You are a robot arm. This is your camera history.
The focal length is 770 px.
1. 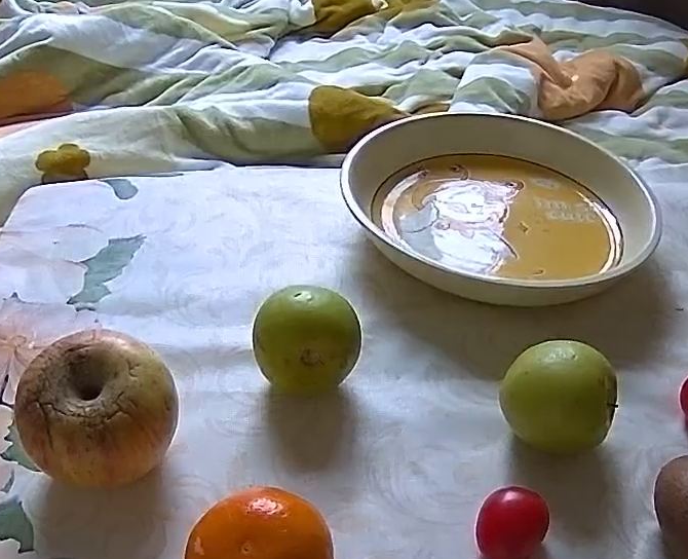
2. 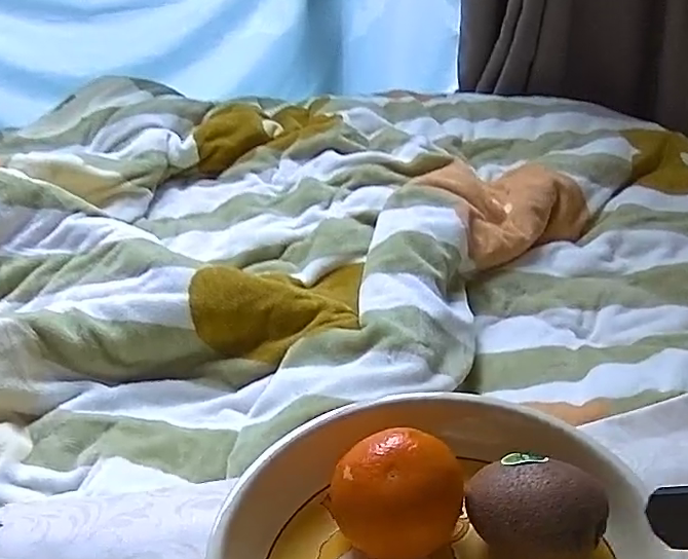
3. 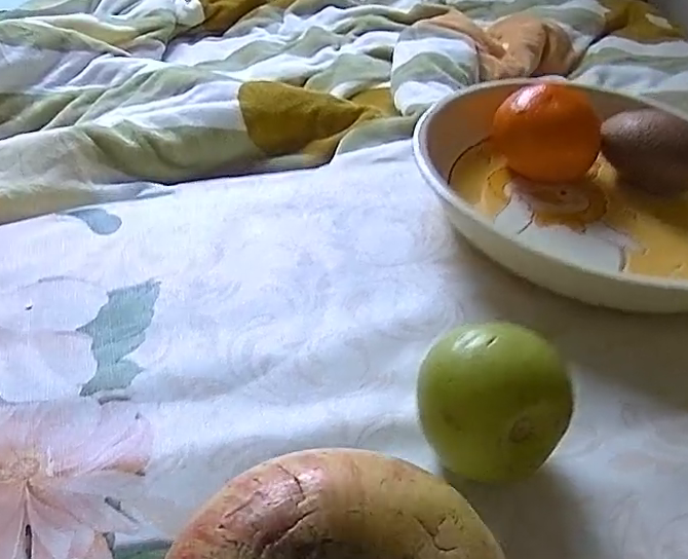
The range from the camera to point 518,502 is 24.2 centimetres.
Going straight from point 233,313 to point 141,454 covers 7.9 centimetres.
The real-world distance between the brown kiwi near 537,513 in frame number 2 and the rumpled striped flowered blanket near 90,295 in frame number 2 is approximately 56.6 centimetres.
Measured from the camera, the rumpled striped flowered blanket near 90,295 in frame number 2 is 74.2 centimetres away.
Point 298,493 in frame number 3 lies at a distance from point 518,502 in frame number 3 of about 14.4 centimetres.
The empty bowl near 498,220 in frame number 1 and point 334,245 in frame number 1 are 10.4 centimetres apart.
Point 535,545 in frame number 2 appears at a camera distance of 28.7 centimetres.
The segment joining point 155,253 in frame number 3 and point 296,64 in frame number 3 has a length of 65.5 centimetres.
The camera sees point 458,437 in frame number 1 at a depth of 34.5 centimetres.
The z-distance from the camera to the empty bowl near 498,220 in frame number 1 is 47.3 centimetres.
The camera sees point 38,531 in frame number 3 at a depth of 22.9 centimetres.
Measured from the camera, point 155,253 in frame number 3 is 34.8 centimetres away.
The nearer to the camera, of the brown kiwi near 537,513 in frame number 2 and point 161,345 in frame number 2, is the brown kiwi near 537,513 in frame number 2.
